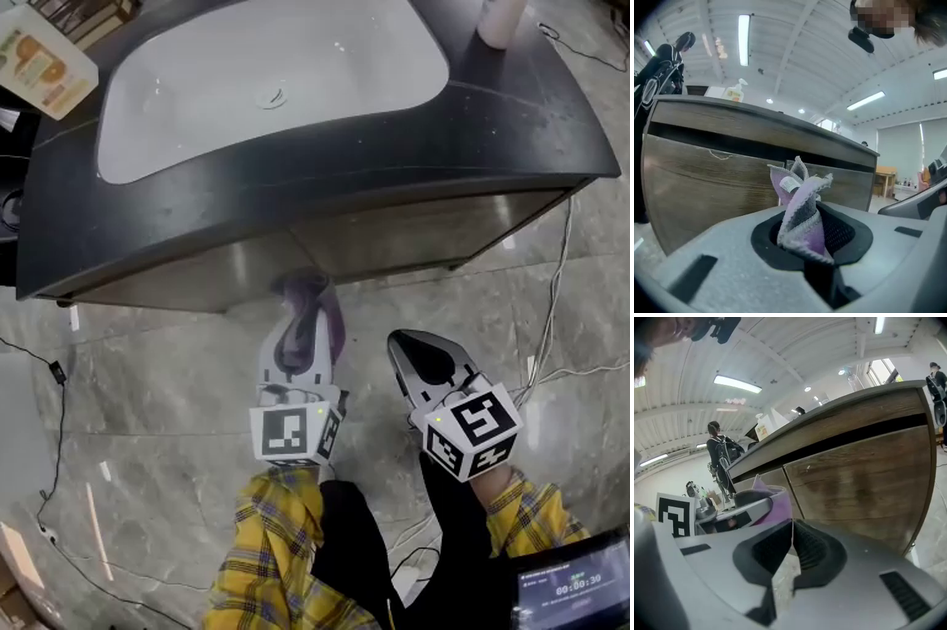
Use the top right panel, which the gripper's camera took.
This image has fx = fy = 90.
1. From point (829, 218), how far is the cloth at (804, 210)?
2.6 centimeters
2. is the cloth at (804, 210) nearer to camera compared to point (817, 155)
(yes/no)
yes
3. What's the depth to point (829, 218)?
7.1 centimeters
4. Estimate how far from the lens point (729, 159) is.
16.5 centimeters
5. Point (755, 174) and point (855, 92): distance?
316.6 centimeters
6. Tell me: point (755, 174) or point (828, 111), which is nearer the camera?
point (755, 174)
